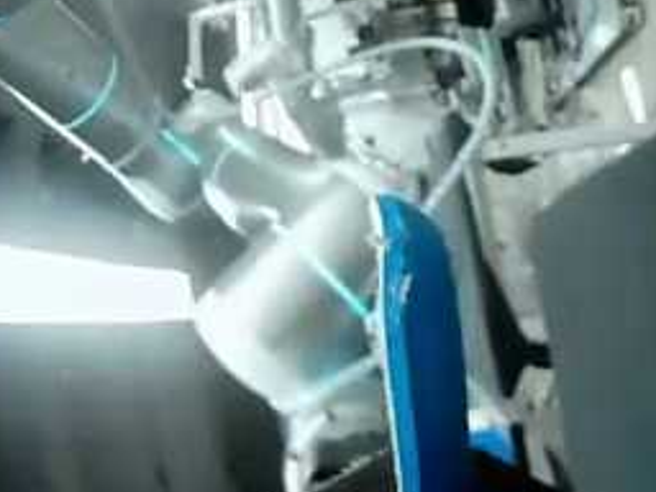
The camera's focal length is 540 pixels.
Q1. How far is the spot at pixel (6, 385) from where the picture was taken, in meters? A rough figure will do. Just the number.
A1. 2.54

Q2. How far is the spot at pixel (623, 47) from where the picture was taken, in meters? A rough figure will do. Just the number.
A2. 1.57

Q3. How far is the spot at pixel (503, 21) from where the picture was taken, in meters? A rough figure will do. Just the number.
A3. 2.01

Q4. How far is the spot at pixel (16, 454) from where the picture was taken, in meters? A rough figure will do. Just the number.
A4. 2.48

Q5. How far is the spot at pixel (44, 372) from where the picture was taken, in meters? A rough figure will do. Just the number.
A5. 2.88

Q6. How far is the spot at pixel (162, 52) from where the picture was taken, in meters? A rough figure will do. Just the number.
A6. 4.60

